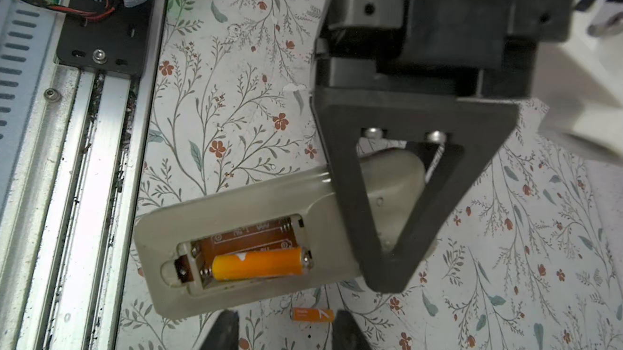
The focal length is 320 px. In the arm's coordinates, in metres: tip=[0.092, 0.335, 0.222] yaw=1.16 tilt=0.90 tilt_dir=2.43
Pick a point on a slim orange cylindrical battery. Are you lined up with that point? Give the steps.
Slim orange cylindrical battery: pixel (265, 262)
Where the gripper would land, going straight down: (197, 299)
Error right in the picture ≈ 0.002 m
Error up in the picture ≈ 0.018 m
Picture right, in the arm's axes = (cos(yaw), sin(yaw)) = (cos(1.16), sin(1.16)) = (0.399, 0.917)
Picture up, in the arm's axes = (-sin(yaw), cos(yaw)) = (-0.917, 0.399)
Move = error right × picture right + error up × picture up = 0.002 × (0.399, 0.917) + 0.018 × (-0.917, 0.399) = (-0.016, 0.009) m
Goal = tip + move = (0.092, 0.335) + (-0.016, 0.009) = (0.076, 0.344) m
Distance to move = √((-0.016)² + 0.009²) = 0.018 m
Lined up (within 0.02 m)? 0.018 < 0.02, so yes
